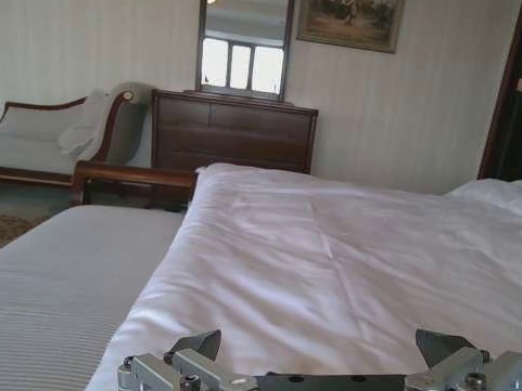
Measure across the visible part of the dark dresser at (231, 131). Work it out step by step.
Real size ≈ 112.4 cm
Edge pixels: (153, 129), (314, 135)
Size in the image = sqrt((314 - 153)^2 + (135 - 129)^2) = 161 px
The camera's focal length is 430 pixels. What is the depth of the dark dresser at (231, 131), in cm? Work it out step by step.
Distance = focal length * real size / size in the image = 430 * 112.4 / 161 = 300.2 cm
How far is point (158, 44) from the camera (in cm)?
323.2
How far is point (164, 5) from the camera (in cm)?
315.3
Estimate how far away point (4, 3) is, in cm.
305.4
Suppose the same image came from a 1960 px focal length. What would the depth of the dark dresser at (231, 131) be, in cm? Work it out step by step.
Distance = focal length * real size / size in the image = 1960 * 112.4 / 161 = 1368.3 cm
